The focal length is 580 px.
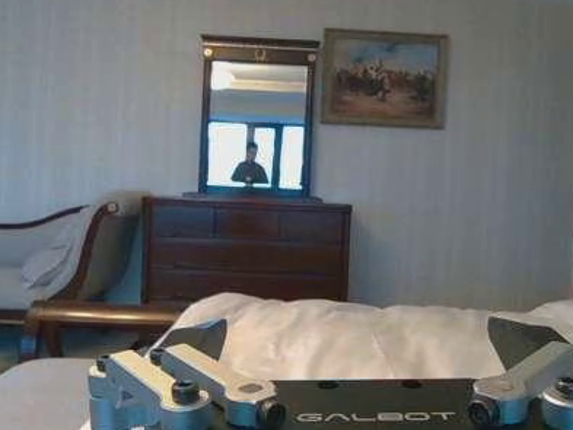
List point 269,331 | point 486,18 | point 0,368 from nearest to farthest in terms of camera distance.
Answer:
point 269,331, point 0,368, point 486,18

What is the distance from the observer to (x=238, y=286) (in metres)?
3.254

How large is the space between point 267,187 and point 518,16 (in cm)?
199.5

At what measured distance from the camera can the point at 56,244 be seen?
10.439ft

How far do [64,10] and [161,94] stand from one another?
0.795 meters

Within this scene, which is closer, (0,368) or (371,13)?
(0,368)

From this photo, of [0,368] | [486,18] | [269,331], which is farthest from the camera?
[486,18]

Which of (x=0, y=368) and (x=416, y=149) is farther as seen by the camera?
(x=416, y=149)

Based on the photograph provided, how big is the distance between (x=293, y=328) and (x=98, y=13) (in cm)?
300.7

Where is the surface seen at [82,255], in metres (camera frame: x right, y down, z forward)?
(-1.030, 0.205, 2.999)

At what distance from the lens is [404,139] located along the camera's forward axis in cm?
369.0

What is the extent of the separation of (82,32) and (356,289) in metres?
2.390

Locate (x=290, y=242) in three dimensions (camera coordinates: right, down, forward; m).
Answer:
(0.029, 0.154, 3.244)

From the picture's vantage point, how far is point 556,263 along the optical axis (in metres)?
3.703

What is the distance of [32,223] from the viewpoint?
3.621 meters

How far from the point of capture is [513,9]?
3.644 m

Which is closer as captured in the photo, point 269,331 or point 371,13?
point 269,331

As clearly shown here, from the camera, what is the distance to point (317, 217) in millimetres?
3237

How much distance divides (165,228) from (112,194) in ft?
1.147

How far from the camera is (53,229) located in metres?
3.581

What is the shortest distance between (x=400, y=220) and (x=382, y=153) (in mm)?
451

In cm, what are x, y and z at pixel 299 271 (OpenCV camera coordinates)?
(7.8, 31.8, 324.9)

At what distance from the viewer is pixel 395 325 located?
1475mm
